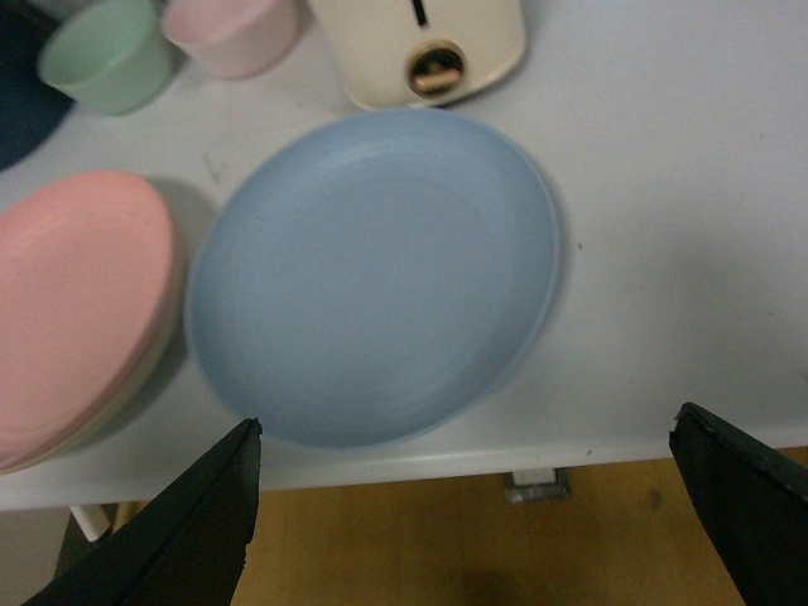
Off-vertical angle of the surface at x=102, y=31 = 27°
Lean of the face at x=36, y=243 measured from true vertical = 69°
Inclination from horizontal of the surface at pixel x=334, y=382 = 7°
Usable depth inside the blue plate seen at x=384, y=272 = 2.1 centimetres
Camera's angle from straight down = 31°
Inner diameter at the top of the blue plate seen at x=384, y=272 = 21.5 centimetres
